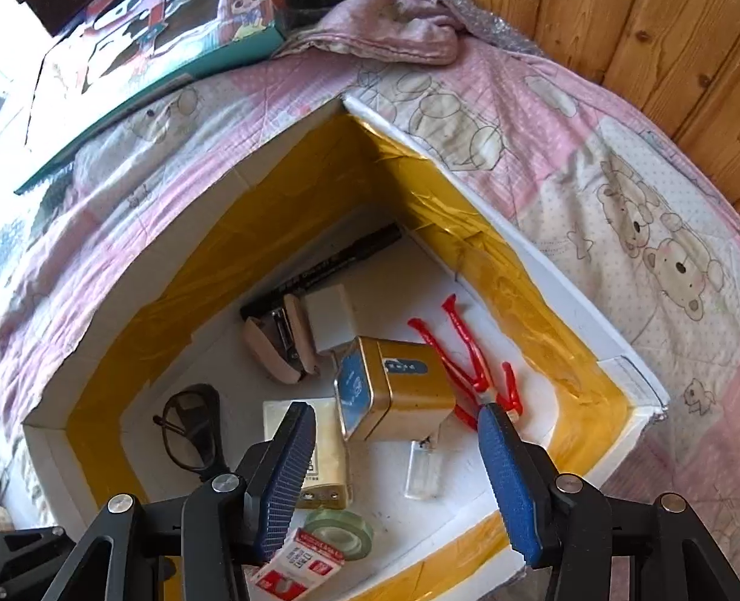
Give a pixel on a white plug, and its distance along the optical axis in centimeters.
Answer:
[331, 309], 25.4 centimeters

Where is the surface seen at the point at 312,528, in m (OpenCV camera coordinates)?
(-0.040, 0.147, 0.208)

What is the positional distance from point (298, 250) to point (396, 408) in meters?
0.140

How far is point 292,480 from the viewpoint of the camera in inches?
3.56

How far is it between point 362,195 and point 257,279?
3.81 inches

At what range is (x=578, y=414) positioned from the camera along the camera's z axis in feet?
0.638

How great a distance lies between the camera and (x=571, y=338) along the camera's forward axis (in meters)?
0.157

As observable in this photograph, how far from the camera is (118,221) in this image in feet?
1.131

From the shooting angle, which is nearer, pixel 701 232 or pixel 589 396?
pixel 589 396

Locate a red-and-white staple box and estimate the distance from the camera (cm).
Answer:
(301, 569), 19.6 cm

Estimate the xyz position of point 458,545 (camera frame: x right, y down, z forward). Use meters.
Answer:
(0.049, 0.141, 0.177)

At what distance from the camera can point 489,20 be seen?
1.038ft

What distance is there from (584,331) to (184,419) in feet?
0.914

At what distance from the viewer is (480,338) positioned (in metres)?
0.250

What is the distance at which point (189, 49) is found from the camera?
0.302m

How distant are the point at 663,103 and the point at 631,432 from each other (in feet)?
1.026

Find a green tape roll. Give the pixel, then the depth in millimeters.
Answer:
(340,524), 206 millimeters

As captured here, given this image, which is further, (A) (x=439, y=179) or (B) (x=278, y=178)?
(B) (x=278, y=178)

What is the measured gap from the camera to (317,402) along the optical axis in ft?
0.763

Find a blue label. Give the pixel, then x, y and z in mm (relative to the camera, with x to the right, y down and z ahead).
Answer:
(406, 367), at (20, 36, 200)
